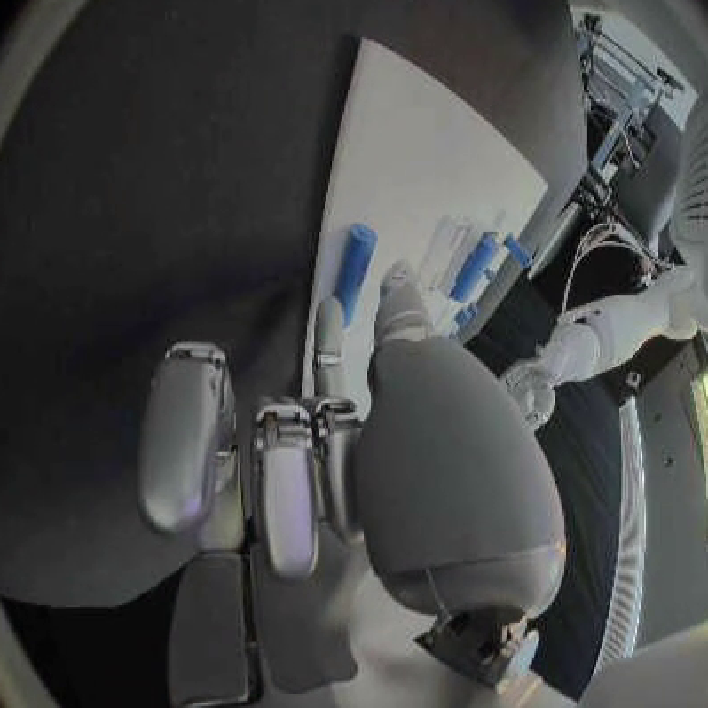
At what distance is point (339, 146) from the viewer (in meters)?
0.09

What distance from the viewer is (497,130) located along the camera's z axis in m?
0.13

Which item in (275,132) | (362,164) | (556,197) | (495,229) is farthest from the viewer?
(556,197)

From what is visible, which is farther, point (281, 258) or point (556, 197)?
point (556, 197)

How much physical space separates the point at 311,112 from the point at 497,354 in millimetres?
1652

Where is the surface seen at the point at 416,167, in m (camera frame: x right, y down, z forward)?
(0.033, -0.084, 0.116)

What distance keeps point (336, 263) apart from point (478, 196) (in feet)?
0.46

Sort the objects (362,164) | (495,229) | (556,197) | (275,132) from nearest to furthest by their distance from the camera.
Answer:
(275,132) < (362,164) < (495,229) < (556,197)

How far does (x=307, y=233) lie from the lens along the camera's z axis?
0.356 ft

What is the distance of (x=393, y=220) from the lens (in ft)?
0.45

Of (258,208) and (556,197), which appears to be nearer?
(258,208)

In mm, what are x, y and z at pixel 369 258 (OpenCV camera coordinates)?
(8, -39, 118)

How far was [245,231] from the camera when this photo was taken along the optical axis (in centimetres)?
8.7

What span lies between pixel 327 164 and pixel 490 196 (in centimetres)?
17.3

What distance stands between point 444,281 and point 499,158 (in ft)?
0.34

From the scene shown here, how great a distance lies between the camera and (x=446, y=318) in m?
0.34

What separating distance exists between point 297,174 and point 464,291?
0.19 m

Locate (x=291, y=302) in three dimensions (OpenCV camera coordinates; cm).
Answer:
(-3.5, -2.3, 13.2)

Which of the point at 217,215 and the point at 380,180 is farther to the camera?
the point at 380,180

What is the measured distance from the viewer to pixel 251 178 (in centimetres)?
7.5

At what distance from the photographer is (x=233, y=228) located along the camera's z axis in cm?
8.3

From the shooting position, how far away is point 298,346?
0.16 metres
